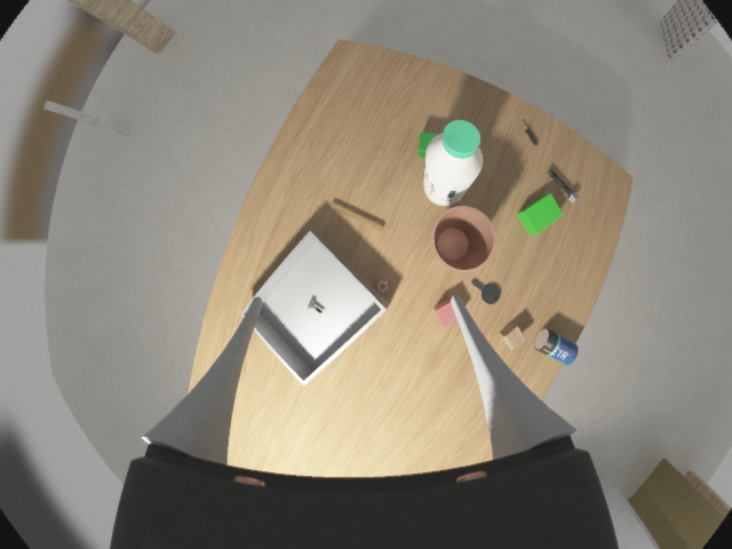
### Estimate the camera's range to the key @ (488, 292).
32.7 cm.

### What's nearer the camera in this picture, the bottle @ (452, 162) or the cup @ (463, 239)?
The bottle.

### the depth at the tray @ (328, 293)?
36.8 cm.

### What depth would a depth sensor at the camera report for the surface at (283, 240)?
38.0 cm.

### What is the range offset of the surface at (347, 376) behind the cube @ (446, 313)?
5.5 cm.

